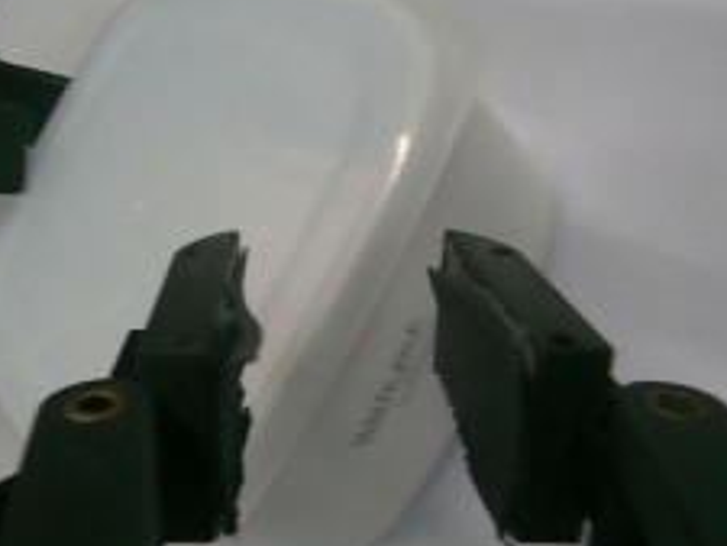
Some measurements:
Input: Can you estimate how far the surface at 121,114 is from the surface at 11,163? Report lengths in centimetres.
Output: I'd say 3.5 centimetres.
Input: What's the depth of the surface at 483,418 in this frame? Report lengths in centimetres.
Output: I'd estimate 8.5 centimetres.
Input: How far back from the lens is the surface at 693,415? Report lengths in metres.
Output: Maybe 0.072 metres.
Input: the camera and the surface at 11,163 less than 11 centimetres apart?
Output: No.
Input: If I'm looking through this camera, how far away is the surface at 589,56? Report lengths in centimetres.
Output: Estimated at 17.5 centimetres.
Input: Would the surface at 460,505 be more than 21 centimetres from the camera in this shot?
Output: No.
